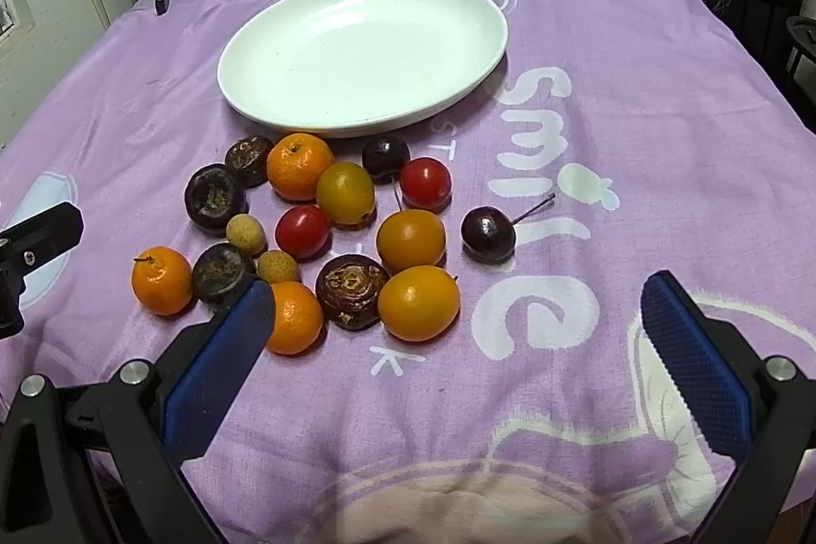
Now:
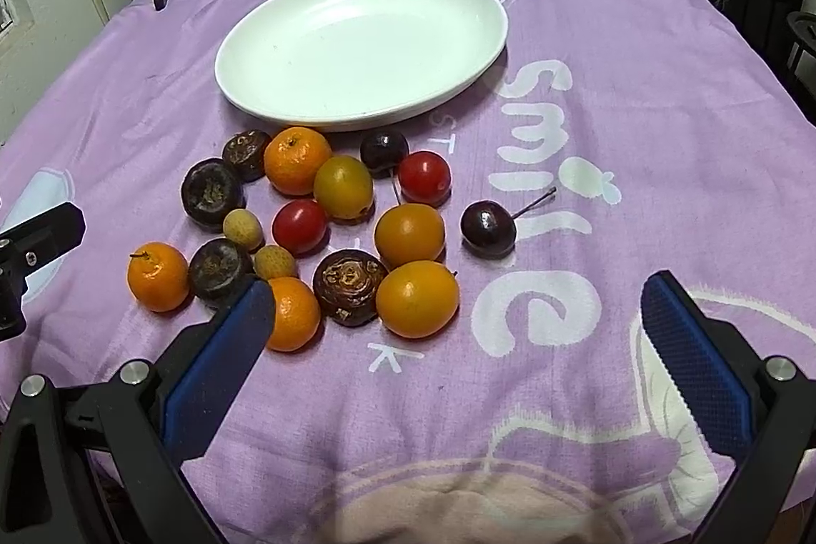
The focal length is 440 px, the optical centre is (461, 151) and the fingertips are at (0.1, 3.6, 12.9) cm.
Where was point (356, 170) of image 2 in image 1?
[358, 176]
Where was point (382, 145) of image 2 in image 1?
[383, 151]
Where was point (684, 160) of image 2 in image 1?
[682, 165]
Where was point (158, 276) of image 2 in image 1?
[162, 280]
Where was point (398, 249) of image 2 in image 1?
[399, 254]
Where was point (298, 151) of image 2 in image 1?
[300, 157]
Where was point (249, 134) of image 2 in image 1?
[251, 140]
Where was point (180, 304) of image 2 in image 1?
[183, 308]
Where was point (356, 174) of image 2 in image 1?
[358, 180]
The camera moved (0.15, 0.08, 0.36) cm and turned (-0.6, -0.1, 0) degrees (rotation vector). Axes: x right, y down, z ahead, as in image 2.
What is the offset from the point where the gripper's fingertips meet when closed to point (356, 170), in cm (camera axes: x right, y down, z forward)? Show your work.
Match in image 1: (358, 176)
Lens distortion: small
Corrected for the turn = (358, 176) rotated by (0.6, 0.1, 0) degrees = (359, 171)
Shift in x = 359 − 356 = 3 px, too small to triangulate
Depth ≈ 24.8 cm
Right of the camera = (x − centre x) × depth ÷ focal length = (356 − 461) × 24.8 ÷ 440 = -5.9 cm
Down from the camera = (y − centre y) × depth ÷ focal length = (170 − 151) × 24.8 ÷ 440 = 1.1 cm
From the fingertips = (right, down, depth) − fingertips = (-5.9, 1.1, 24.8) − (0.1, 3.6, 12.9) = (-6.0, -2.5, 11.9) cm
Between the fingers? no
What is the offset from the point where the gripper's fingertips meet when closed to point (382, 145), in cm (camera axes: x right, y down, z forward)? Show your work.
Match in image 1: (383, 151)
Lens distortion: small
Corrected for the turn = (383, 151) rotated by (0.6, 0.1, 0) degrees = (384, 146)
Shift in x = 384 − 382 = 2 px, too small to triangulate
Depth ≈ 27.0 cm
Right of the camera = (x − centre x) × depth ÷ focal length = (382 − 461) × 27.0 ÷ 440 = -4.8 cm
Down from the camera = (y − centre y) × depth ÷ focal length = (145 − 151) × 27.0 ÷ 440 = -0.4 cm
From the fingertips = (right, down, depth) − fingertips = (-4.8, -0.4, 27.0) − (0.1, 3.6, 12.9) = (-4.9, -4.0, 14.1) cm
Between the fingers? no
